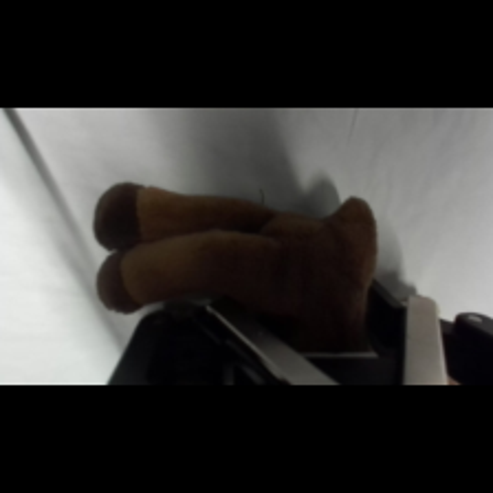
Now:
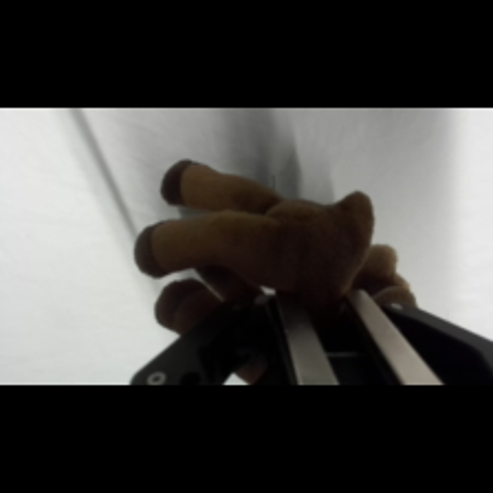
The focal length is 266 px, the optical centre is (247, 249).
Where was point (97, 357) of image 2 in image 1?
out of view
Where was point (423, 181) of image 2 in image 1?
out of view
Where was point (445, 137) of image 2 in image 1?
out of view
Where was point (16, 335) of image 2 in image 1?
out of view
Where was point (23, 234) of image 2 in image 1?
out of view
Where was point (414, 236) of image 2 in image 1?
out of view
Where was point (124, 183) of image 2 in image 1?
hidden
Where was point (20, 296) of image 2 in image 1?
out of view
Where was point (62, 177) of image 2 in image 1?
[17, 278]
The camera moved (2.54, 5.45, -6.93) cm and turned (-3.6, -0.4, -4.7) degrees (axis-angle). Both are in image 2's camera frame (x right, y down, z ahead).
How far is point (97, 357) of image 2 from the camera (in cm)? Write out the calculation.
Match in image 1: out of view, so can't triangulate
Depth ~ 27.6 cm
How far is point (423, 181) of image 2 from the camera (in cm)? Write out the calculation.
Match in image 1: out of view, so can't triangulate
Depth ~ 21.8 cm
